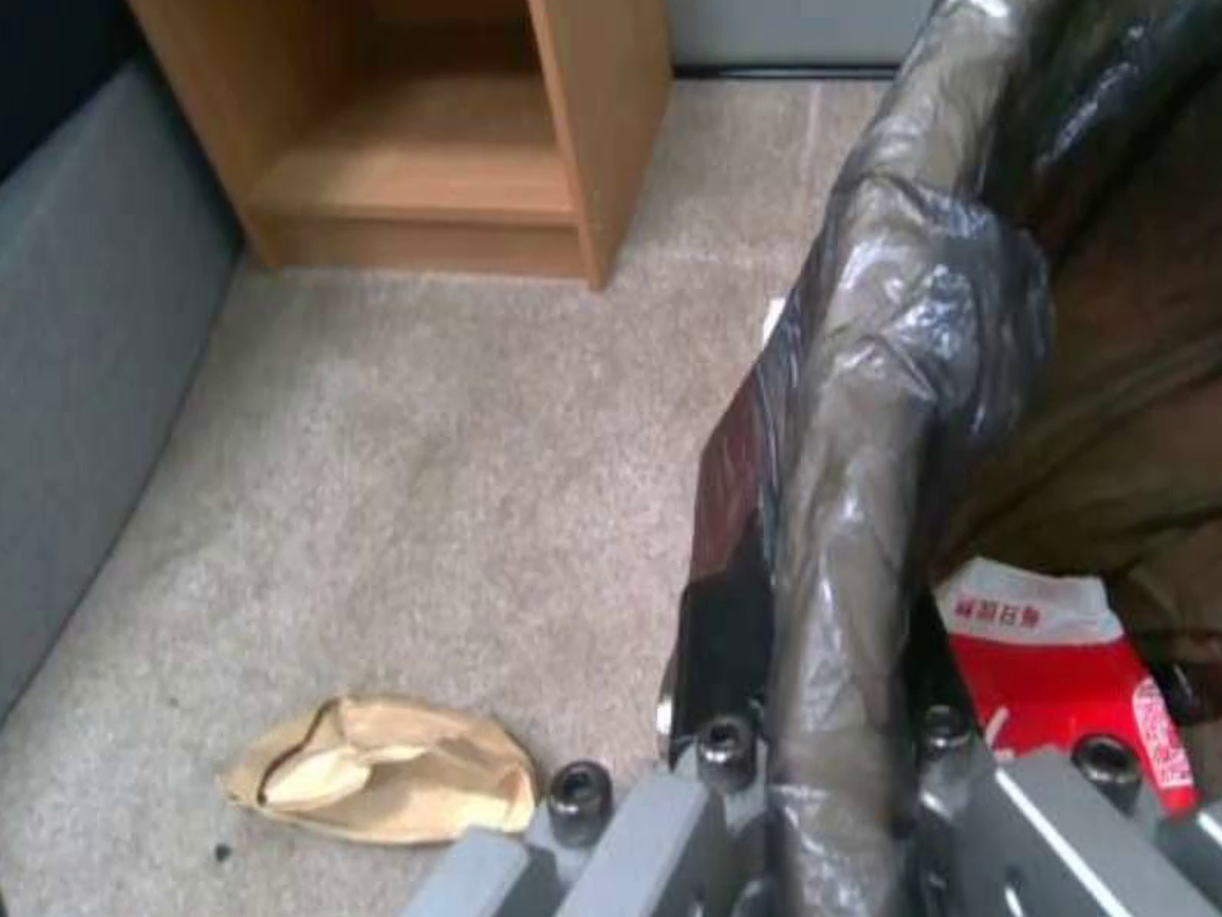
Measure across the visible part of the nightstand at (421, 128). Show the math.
Real span ≈ 48.1 cm
Opposite edges: (193, 128), (659, 128)
Span in the image = 659 − 193 = 466 px
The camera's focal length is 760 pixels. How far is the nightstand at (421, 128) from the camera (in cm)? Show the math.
Distance from the camera = focal length × real span ÷ span in the image = 760 × 48.1 ÷ 466 = 78.4 cm
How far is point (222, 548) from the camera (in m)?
0.680
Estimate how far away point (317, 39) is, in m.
0.881
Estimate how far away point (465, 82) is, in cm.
88.7
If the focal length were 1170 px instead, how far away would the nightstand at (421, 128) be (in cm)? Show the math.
Distance from the camera = focal length × real span ÷ span in the image = 1170 × 48.1 ÷ 466 = 120.8 cm
